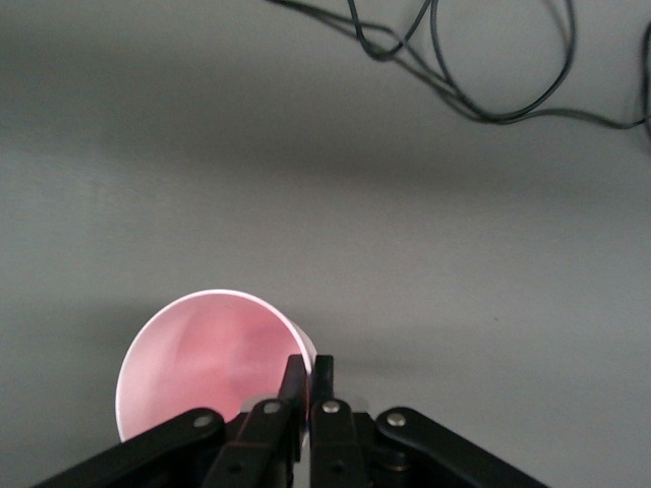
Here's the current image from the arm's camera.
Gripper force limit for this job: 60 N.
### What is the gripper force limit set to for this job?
The gripper force limit is 60 N.

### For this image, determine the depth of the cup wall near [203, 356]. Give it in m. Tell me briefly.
I'd estimate 0.20 metres.

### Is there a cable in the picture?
Yes, a dark one.

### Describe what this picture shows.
A black gripper is at the rim of a pink cup on a plain grey surface, with a loosely looped dark cable near the top.

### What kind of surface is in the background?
A plain grey surface.

